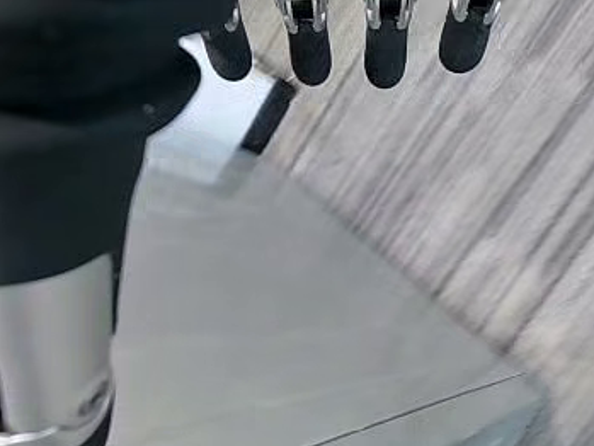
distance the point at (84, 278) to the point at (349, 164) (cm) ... 65
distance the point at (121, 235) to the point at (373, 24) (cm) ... 12
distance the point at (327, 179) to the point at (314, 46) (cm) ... 55
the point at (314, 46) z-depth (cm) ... 18
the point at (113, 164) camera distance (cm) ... 6
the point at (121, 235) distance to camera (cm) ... 7
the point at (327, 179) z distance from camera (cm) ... 73
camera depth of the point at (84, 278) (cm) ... 7
